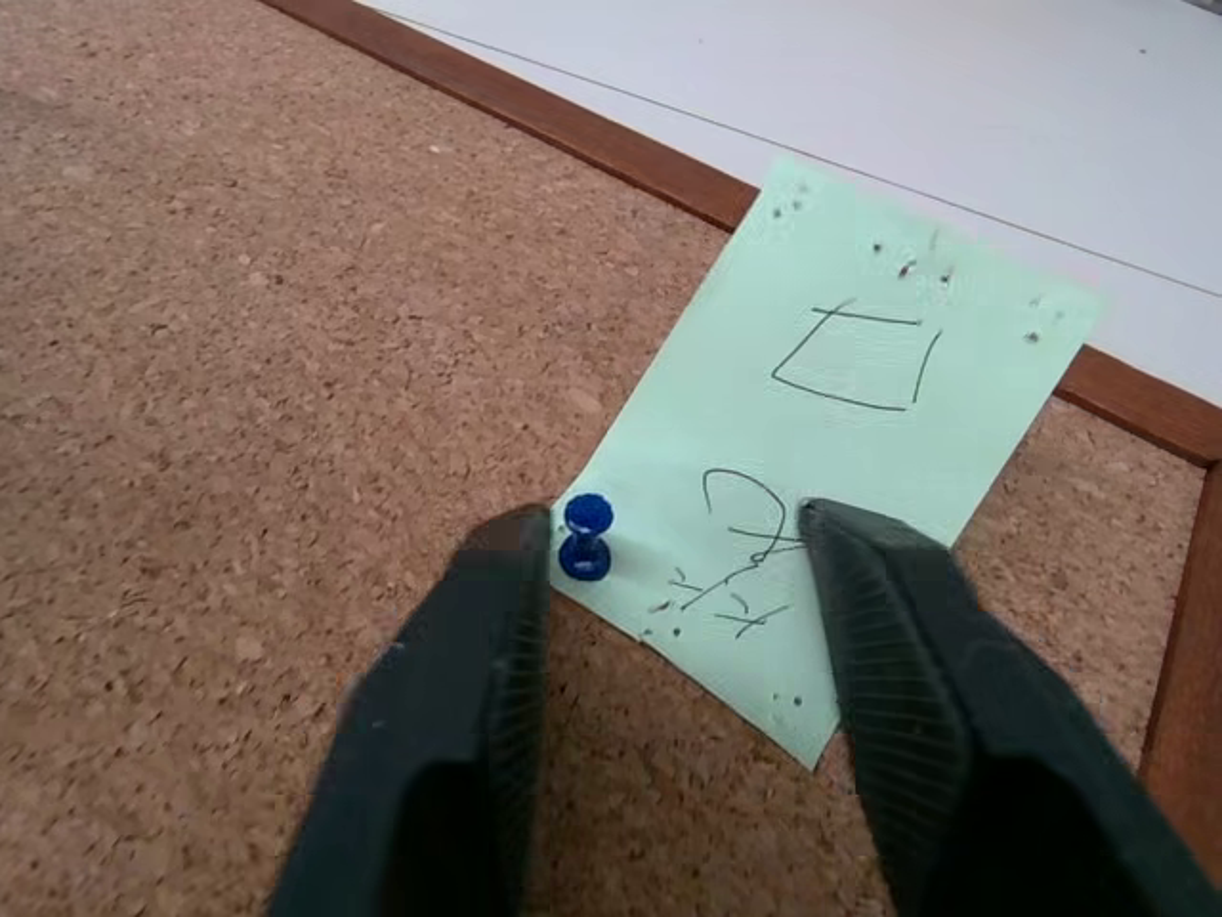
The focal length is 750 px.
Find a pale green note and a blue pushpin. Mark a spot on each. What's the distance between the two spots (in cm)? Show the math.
Pale green note: at (863, 358), depth ≈ 10.4 cm
Blue pushpin: at (587, 514), depth ≈ 10.0 cm
Difference in the image plane ≈ 4.4 cm
Depth difference = 10.4 - 10.0 = 0.4 cm
Total distance = √(difference in the image plane² + depth difference²) = √(4.4² + 0.4²) = 4.4 cm
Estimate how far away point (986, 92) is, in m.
0.25
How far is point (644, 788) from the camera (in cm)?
9.0
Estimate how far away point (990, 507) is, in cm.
12.3
